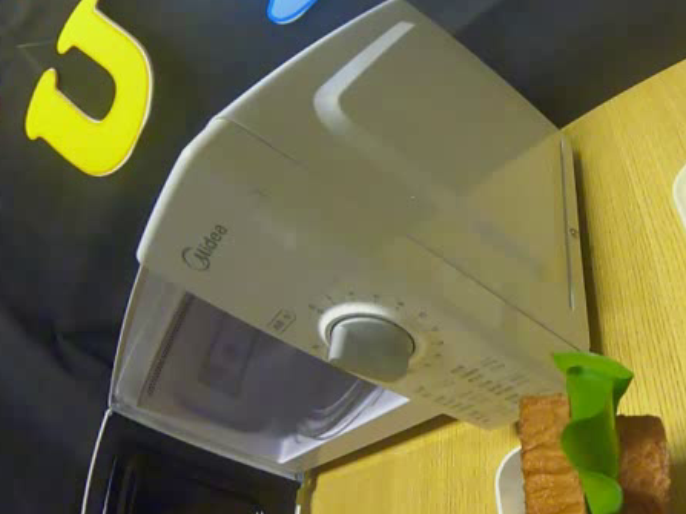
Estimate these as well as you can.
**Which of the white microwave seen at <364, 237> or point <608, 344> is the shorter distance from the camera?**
white microwave seen at <364, 237>

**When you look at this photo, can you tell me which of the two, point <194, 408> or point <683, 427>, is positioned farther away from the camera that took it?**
point <194, 408>

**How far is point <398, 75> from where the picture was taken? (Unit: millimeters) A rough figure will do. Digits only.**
274

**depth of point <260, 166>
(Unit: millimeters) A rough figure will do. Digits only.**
181

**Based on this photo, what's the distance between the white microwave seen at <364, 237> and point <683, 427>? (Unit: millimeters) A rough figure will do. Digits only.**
172

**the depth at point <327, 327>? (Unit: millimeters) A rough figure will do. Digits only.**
218

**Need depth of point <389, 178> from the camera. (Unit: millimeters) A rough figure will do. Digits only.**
214

